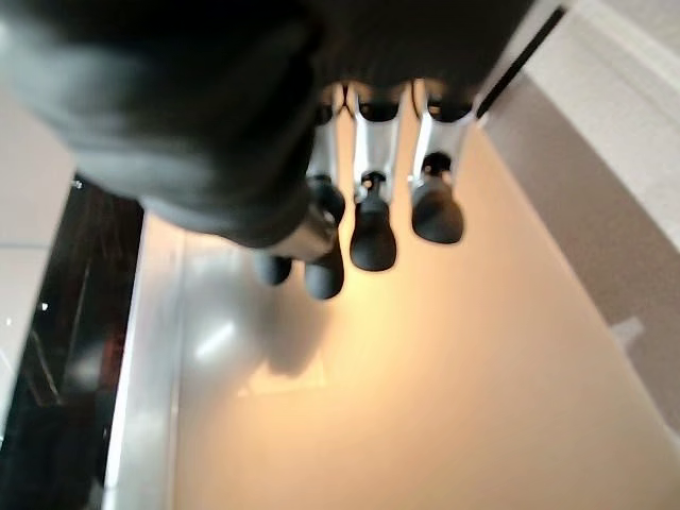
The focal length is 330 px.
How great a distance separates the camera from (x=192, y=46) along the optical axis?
0.037 metres

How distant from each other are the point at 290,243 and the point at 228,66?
5.9 centimetres

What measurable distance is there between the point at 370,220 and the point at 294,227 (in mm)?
61

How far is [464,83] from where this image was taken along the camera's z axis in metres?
0.096

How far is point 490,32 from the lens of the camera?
0.079m

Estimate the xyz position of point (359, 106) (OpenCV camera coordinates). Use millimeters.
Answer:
(15, -68, 139)

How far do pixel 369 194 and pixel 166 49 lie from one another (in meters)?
0.119

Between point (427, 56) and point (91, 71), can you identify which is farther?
point (427, 56)

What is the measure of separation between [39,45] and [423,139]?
0.459ft

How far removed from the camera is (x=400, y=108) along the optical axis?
5.65 inches

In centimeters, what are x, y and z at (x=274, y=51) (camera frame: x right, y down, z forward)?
(-0.7, -2.9, 4.5)

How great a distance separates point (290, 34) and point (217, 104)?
1.5 cm

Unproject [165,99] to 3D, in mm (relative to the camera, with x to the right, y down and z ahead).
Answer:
(-18, -19, 38)

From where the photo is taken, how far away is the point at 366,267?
0.470ft

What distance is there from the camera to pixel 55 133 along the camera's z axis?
44 millimetres

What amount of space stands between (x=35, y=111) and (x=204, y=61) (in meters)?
0.022

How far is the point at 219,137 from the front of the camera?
0.046 metres

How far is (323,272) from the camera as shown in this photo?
0.440ft

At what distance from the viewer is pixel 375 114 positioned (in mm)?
140

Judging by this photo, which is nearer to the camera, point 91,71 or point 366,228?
point 91,71

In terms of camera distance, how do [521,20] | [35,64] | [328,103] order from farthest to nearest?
1. [328,103]
2. [521,20]
3. [35,64]

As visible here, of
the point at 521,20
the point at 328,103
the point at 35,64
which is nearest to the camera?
the point at 35,64

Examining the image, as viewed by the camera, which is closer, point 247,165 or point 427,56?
point 247,165
